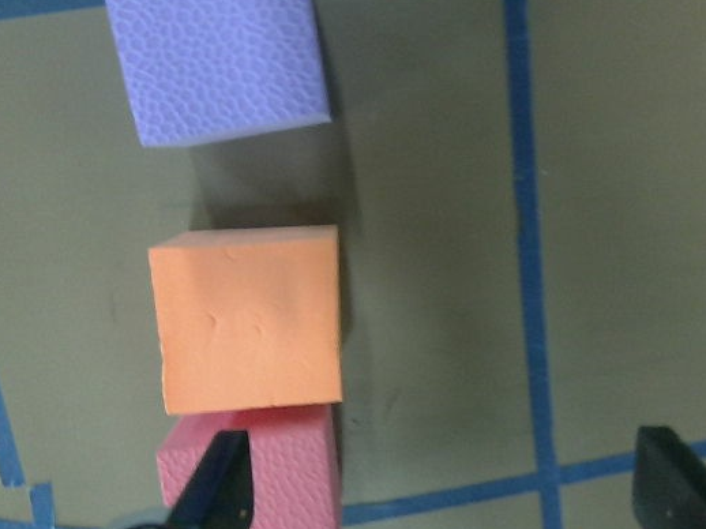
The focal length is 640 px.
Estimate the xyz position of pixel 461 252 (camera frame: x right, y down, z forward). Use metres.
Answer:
(0.047, -0.005, 0.276)

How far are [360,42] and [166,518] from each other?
0.667 ft

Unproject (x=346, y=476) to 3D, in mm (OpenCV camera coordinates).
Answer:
(-3, 98, 293)

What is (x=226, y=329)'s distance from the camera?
0.731ft

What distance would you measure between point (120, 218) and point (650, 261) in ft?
0.756

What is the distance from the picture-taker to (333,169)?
0.269 metres

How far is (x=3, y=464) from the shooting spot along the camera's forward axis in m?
0.287

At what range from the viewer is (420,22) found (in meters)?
0.260

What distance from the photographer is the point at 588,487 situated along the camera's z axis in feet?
0.976

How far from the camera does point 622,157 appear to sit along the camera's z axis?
27.1 centimetres

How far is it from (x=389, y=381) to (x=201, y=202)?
0.112m

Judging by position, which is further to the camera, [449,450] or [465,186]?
[449,450]

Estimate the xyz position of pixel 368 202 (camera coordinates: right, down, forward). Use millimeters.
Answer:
(7, -26, 272)

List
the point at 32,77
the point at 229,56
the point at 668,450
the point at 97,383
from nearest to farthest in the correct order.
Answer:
the point at 668,450, the point at 229,56, the point at 32,77, the point at 97,383

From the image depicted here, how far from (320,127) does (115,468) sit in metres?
0.176

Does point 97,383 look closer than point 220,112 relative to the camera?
No

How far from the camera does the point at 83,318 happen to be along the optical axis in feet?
0.909

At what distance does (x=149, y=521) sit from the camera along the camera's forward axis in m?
0.293

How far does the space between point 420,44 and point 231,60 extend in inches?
3.66

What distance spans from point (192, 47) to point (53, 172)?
10.2cm

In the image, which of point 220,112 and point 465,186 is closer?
point 220,112

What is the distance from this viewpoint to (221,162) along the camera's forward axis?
0.878ft

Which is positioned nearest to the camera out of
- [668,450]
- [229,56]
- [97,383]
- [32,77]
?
[668,450]
